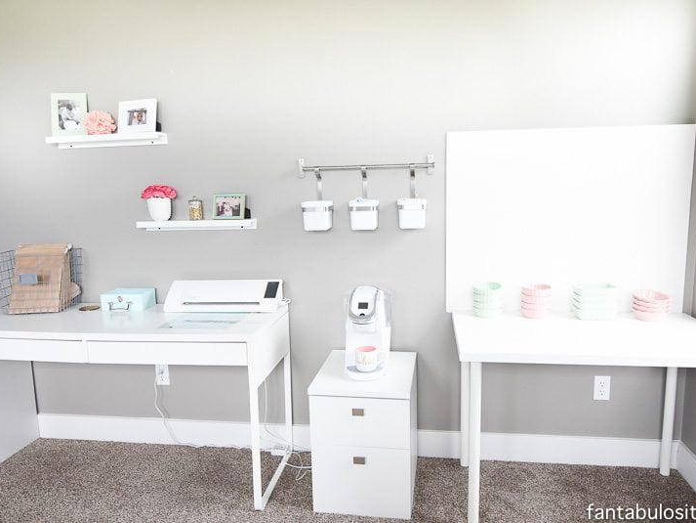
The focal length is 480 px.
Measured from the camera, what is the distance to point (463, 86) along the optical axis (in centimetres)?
209

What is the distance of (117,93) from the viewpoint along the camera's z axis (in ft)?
7.79

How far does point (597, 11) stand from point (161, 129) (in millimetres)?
2020

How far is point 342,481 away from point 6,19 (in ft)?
8.84

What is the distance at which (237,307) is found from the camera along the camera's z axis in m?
2.27

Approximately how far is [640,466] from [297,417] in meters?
1.64

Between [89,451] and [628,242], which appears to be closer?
[628,242]

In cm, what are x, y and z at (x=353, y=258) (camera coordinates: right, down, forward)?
(3, -1, 227)

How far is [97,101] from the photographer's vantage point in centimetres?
240

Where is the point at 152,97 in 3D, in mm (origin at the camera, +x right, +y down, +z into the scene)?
(-936, -788, 2344)

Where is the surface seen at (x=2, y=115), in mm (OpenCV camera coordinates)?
(-1745, -736, 2492)

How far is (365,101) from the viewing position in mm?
2165

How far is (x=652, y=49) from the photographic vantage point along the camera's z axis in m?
1.96

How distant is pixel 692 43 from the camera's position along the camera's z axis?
6.36ft

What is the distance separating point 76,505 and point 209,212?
1.39 m

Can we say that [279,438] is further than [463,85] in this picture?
Yes

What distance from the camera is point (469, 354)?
1.63m

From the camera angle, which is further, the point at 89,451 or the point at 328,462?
the point at 89,451

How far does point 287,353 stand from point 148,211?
976 mm

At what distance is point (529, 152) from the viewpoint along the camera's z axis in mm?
2072

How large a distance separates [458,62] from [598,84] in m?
0.60
